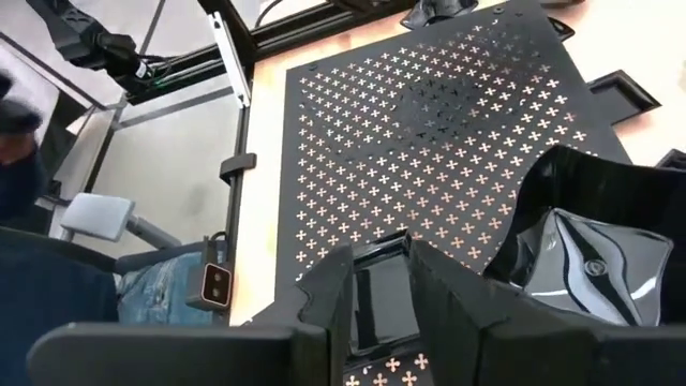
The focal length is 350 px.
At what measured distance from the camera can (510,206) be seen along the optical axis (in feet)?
0.691

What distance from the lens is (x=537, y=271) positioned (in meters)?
0.180

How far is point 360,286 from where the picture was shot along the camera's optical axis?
0.706ft

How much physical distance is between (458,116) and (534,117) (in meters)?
0.050

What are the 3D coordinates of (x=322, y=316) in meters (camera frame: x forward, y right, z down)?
(0.061, -0.004, 0.022)

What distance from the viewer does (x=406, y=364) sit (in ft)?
0.616

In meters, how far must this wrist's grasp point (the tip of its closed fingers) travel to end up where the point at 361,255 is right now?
0.115

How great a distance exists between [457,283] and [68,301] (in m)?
0.756

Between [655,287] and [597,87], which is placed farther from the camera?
[597,87]

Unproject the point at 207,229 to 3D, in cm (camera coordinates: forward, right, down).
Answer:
(157.3, -62.5, 15.9)

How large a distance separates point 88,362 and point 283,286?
0.668 ft

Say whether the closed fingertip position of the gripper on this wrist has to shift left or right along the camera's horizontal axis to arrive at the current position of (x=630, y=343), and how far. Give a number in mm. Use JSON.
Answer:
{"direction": "right", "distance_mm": 17}

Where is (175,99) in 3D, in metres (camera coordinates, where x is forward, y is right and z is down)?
(2.173, -1.069, -0.603)

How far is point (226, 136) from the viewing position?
1.833m

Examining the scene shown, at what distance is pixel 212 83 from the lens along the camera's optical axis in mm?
2110

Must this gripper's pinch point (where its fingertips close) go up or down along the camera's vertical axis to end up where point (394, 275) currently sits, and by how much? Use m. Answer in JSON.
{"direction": "down", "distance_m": 0.031}

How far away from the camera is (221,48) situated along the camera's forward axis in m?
0.564

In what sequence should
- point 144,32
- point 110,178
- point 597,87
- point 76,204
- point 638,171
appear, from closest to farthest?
1. point 638,171
2. point 597,87
3. point 76,204
4. point 110,178
5. point 144,32

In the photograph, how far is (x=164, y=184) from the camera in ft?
5.970

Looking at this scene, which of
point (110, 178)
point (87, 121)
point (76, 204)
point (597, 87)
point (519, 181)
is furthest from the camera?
point (87, 121)

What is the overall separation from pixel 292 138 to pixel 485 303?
0.826ft

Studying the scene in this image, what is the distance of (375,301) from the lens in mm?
209

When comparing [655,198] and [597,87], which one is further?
[597,87]

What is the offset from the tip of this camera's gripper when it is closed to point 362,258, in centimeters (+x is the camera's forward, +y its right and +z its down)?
(11.2, 0.1, 2.2)

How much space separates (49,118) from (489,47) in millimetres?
2714

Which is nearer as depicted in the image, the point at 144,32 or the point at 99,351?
the point at 99,351

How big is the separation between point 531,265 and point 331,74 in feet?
0.755
